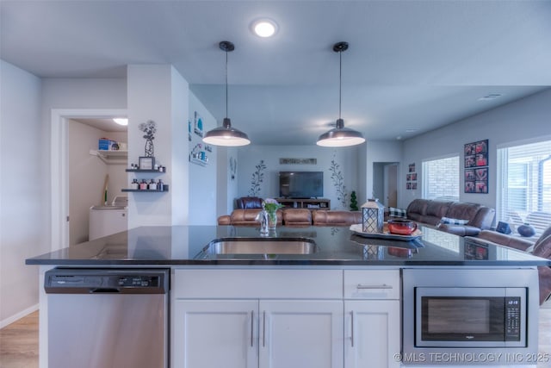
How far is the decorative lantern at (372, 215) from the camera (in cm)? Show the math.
Endpoints: (372, 198), (372, 233)
Actual size ~ 24.3 cm
Size in pixels = 233 - 198 = 35 px
Focal length ~ 240 px
Distance from the camera = focal length * actual size / size in pixels = 240 * 24.3 / 35 = 166.6 cm
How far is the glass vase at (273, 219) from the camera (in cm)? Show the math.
Endpoints: (273, 211), (274, 229)
Actual size ~ 14.5 cm
Size in pixels = sqrt((274 - 273)**2 + (229 - 211)**2) = 18 px
Distance from the camera = focal length * actual size / size in pixels = 240 * 14.5 / 18 = 193.3 cm
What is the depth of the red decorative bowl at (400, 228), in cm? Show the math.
Endpoints: (387, 226), (416, 228)
Actual size ~ 19.1 cm
Size in pixels = sqrt((416 - 387)**2 + (228 - 226)**2) = 29 px
Distance from the camera = focal length * actual size / size in pixels = 240 * 19.1 / 29 = 158.1 cm
